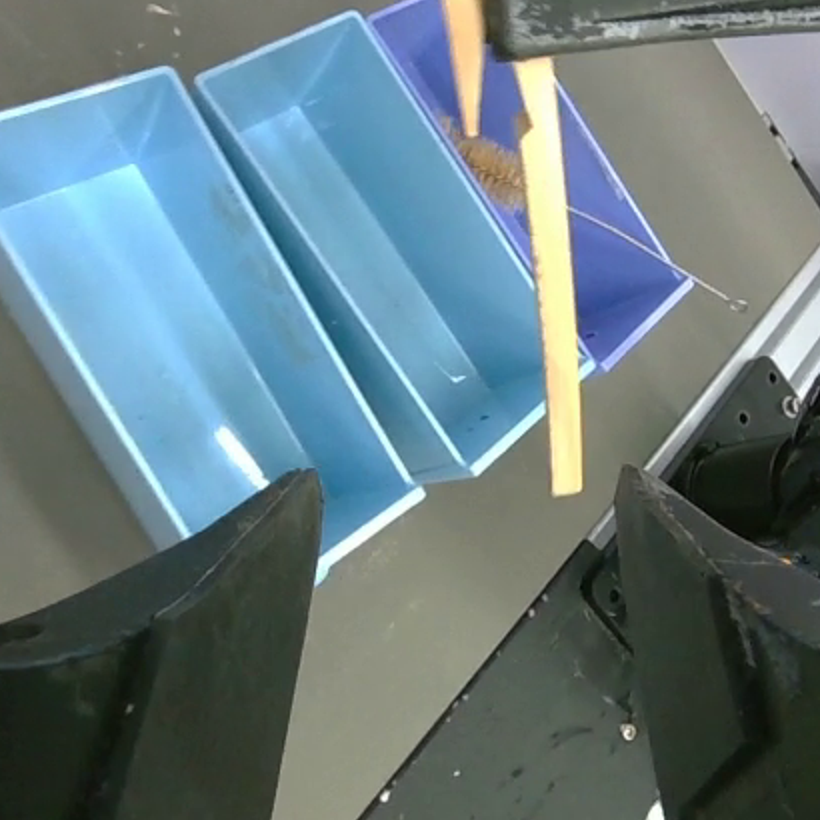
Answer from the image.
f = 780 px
Is the purple-blue bin at [625, 289] to your left, gripper-wise?
=> no
Is the robot's tool lined up with the small brush at [497, 167], allowing 4 centimetres of error?
=> no
